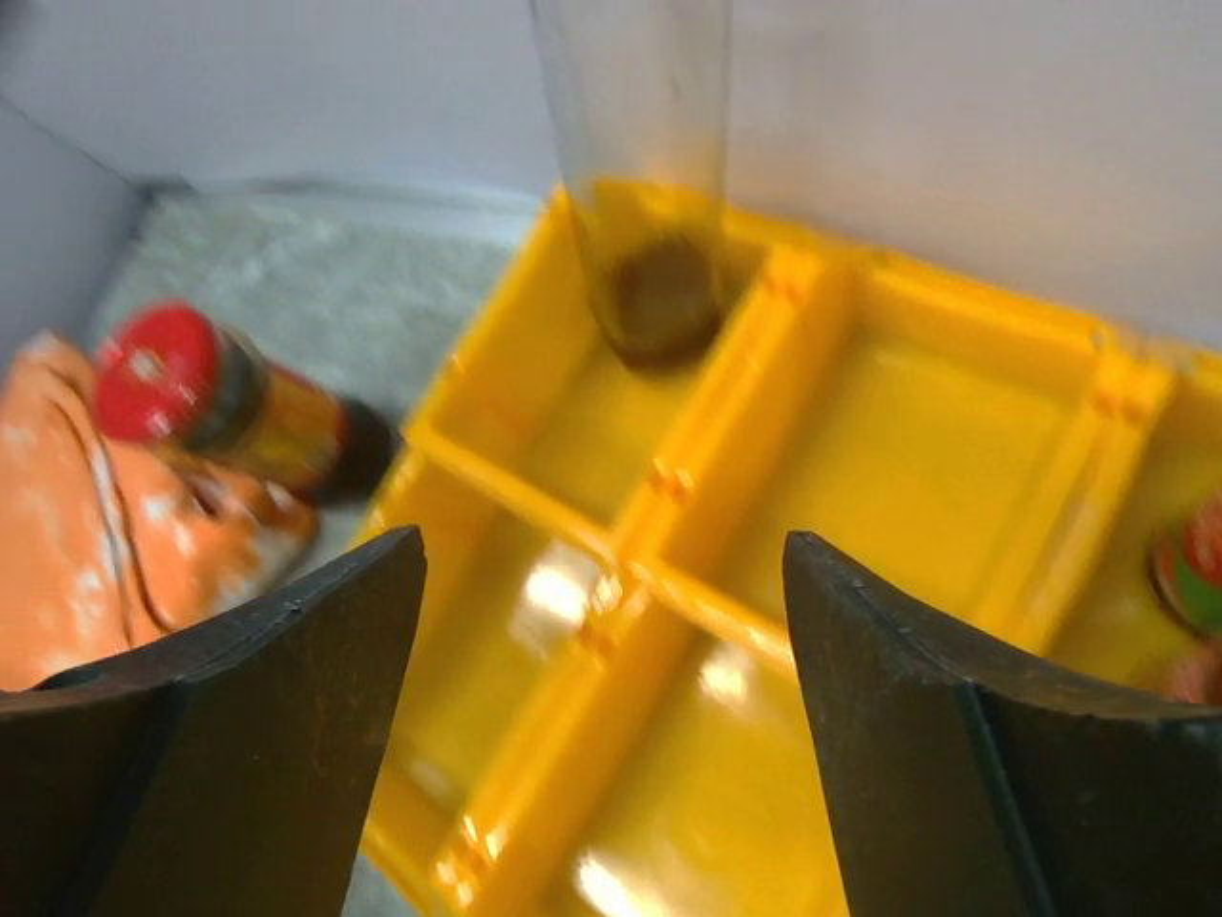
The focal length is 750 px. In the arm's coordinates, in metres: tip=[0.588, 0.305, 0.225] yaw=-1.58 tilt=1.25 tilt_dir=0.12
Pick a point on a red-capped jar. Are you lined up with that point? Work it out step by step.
Red-capped jar: pixel (184, 383)
Where the gripper would land if lowered vertically: (736, 624)
Error right in the picture ≈ -0.215 m
Error up in the picture ≈ 0.099 m
Picture right, in the arm's axes = (cos(yaw), sin(yaw)) = (cos(-1.58), sin(-1.58)) = (-0.009, -1.000)
Picture up, in the arm's axes = (-sin(yaw), cos(yaw)) = (1.000, -0.009)
Move = error right · picture right + error up · picture up = -0.215 · (-0.009, -1.000) + 0.099 · (1.000, -0.009) = (0.101, 0.214) m
Target = tip + move = (0.588, 0.305) + (0.101, 0.214) = (0.689, 0.519) m
Distance to move = √(0.101² + 0.214²) = 0.237 m
Lined up (within 0.02 m)? 0.237 ≥ 0.02, so no
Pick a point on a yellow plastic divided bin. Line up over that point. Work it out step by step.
Yellow plastic divided bin: pixel (600, 753)
Where the gripper would land if lowered vertically: (736, 624)
Error right in the picture ≈ -0.067 m
Error up in the picture ≈ -0.043 m
Picture right, in the arm's axes = (cos(yaw), sin(yaw)) = (cos(-1.58), sin(-1.58)) = (-0.009, -1.000)
Picture up, in the arm's axes = (-sin(yaw), cos(yaw)) = (1.000, -0.009)
Move = error right · picture right + error up · picture up = -0.067 · (-0.009, -1.000) + (-0.043) · (1.000, -0.009) = (-0.042, 0.067) m
Target = tip + move = (0.588, 0.305) + (-0.042, 0.067) = (0.546, 0.372) m
Distance to move = √((-0.042)² + 0.067²) = 0.079 m
Lined up before the move (within 0.02 m)? 0.079 ≥ 0.02, so no
